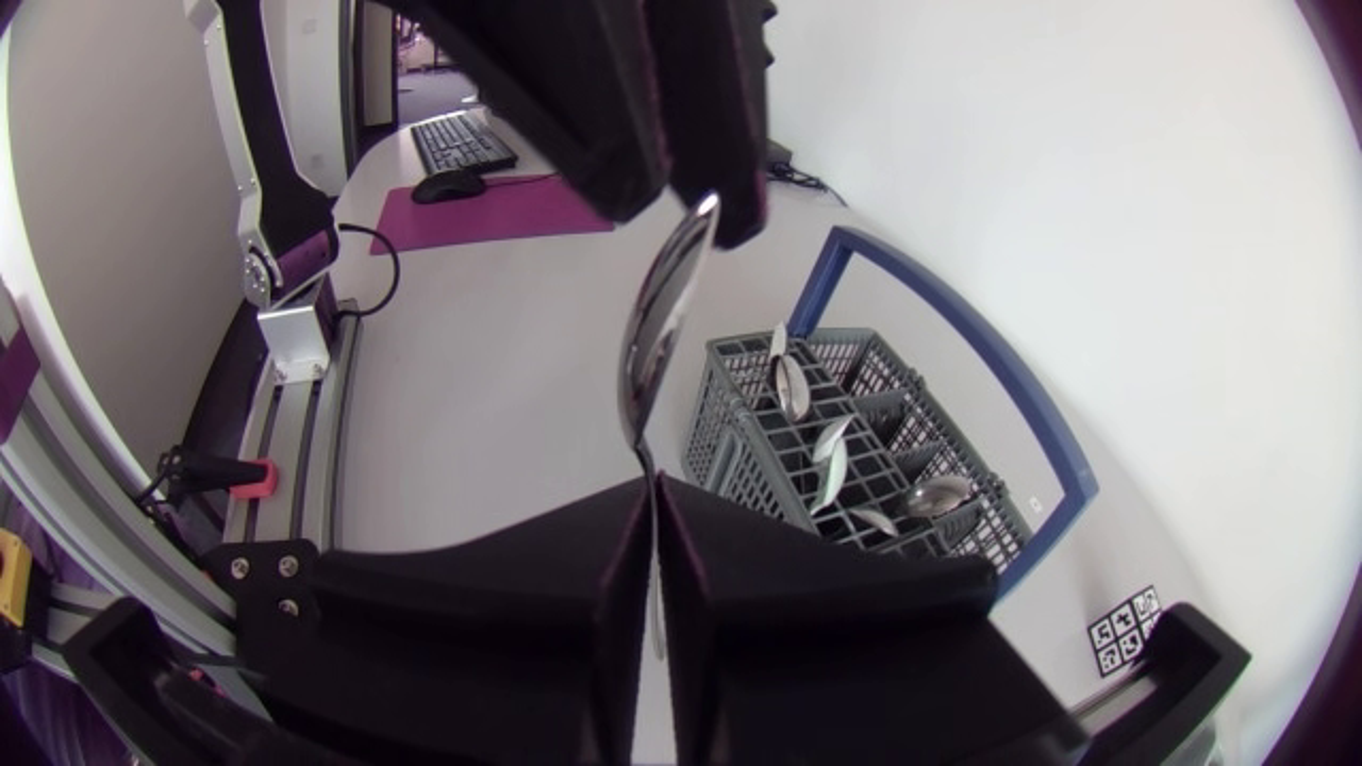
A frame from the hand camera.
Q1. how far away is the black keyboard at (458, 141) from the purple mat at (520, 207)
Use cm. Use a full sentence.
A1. The segment joining the purple mat at (520, 207) and the black keyboard at (458, 141) has a length of 36.5 cm.

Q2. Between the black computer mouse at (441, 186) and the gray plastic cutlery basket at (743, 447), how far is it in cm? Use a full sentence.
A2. distance from the gray plastic cutlery basket at (743, 447) to the black computer mouse at (441, 186) is roughly 64.5 cm

